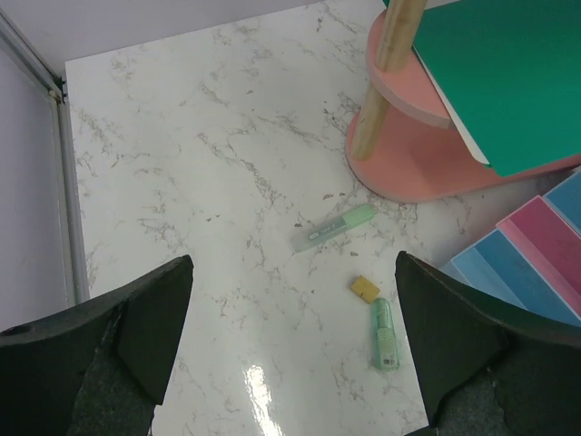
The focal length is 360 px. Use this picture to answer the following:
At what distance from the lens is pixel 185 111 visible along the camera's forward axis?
1.883ft

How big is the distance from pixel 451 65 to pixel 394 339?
0.308m

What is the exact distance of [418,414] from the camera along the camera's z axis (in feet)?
1.336

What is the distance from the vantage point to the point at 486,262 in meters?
0.473

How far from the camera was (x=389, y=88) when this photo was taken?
0.342 meters

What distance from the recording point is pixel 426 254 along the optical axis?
0.480 m

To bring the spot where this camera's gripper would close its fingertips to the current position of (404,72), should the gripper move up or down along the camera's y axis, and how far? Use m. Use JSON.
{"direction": "up", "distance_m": 0.164}

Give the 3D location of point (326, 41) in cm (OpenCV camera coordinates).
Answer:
(5.5, -31.8, 63.3)

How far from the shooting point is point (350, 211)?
493mm

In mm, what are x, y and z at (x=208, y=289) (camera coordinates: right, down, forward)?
(-114, 91, 463)

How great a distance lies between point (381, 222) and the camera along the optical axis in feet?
1.638

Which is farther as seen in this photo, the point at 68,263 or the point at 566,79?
the point at 68,263

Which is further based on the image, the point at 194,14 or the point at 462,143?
the point at 194,14

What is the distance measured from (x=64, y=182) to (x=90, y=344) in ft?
1.885

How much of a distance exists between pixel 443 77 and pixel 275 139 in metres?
0.274

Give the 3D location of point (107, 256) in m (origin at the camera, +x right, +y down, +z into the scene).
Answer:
(-0.255, 0.050, 0.480)

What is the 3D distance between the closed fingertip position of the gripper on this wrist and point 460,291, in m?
0.068

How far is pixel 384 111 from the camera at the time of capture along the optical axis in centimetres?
40.6

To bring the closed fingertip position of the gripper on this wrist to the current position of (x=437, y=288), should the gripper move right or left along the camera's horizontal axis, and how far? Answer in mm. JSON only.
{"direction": "right", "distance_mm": 43}

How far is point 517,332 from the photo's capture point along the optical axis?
0.069m

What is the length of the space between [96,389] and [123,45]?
0.698 metres

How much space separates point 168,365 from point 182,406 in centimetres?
34.4

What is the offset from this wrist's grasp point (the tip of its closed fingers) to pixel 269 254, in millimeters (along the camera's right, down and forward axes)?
(-34, 29, 332)

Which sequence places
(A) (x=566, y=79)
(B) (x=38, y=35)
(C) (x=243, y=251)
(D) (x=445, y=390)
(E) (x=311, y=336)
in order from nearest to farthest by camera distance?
(D) (x=445, y=390), (A) (x=566, y=79), (E) (x=311, y=336), (C) (x=243, y=251), (B) (x=38, y=35)

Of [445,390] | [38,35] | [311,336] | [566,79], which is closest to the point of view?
[445,390]

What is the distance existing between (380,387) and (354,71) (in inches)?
19.26

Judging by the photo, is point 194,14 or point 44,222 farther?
point 194,14
